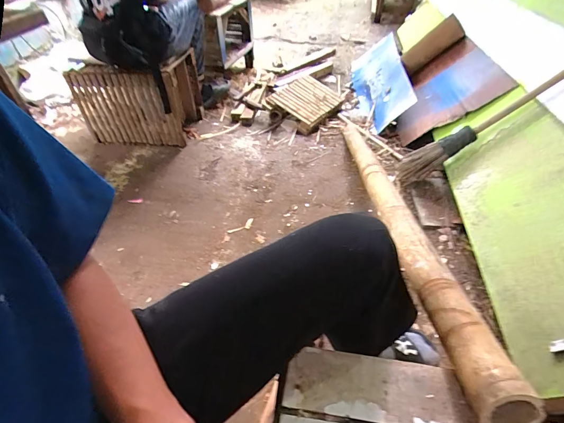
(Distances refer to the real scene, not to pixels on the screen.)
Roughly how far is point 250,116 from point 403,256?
47.25 inches

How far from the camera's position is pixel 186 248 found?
1064 millimetres

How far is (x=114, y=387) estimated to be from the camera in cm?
30.5

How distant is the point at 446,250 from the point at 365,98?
1.006 m

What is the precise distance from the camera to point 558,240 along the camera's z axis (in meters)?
0.758

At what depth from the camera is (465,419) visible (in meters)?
0.411

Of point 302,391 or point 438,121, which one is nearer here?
point 302,391

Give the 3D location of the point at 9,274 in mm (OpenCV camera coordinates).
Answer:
(-206, 47, 242)

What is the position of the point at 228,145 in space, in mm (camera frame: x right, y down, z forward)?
(-246, -302, 1471)

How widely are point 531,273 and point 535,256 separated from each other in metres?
0.046

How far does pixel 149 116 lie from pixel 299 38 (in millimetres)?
1410

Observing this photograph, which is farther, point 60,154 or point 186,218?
point 186,218

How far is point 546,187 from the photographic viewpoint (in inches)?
33.21

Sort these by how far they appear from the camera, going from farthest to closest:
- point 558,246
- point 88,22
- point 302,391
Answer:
point 88,22
point 558,246
point 302,391

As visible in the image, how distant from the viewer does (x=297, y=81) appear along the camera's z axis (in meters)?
1.675

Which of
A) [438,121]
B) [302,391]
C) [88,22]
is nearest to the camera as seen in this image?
[302,391]

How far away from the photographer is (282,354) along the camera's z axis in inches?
16.92

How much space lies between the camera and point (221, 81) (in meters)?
1.768

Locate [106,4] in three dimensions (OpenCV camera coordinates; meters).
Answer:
(-0.612, -0.720, 1.117)

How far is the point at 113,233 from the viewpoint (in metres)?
1.128

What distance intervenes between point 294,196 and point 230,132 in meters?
0.553

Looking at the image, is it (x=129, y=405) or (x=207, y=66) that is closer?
(x=129, y=405)

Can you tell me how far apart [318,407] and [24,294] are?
35.9cm
